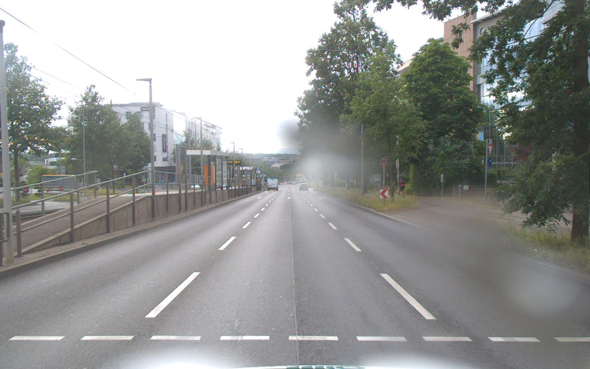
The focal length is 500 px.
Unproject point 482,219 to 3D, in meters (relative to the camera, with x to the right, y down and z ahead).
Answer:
(8.24, 1.65, 22.40)

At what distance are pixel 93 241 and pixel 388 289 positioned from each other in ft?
26.1

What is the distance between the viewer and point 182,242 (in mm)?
13283

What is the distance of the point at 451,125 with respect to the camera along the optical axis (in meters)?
41.9

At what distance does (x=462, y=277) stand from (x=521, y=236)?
5.46m

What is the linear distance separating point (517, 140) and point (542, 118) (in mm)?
674

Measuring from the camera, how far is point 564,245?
1096 cm

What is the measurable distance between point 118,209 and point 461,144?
33.6 metres

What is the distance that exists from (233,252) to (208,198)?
21.3 meters

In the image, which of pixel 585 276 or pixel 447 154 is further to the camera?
pixel 447 154

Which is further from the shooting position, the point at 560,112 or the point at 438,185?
the point at 438,185

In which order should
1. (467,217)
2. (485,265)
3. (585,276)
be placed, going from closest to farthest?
(585,276)
(485,265)
(467,217)

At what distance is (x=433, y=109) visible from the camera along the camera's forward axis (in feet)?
143

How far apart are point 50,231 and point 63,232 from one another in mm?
510

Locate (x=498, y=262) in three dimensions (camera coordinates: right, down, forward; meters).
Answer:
(4.09, 1.59, 10.23)

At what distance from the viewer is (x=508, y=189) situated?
12.2 metres

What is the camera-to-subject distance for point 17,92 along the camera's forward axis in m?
49.5

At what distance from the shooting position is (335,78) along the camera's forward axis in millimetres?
38672

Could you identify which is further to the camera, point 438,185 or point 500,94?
point 438,185

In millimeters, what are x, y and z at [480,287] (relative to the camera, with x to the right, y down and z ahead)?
(2804, 1558, 7694)

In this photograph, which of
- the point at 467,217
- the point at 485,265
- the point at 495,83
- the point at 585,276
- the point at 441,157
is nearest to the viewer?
the point at 585,276

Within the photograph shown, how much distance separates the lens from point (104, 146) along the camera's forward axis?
2618 inches

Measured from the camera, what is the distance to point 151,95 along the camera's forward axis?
1892 centimetres
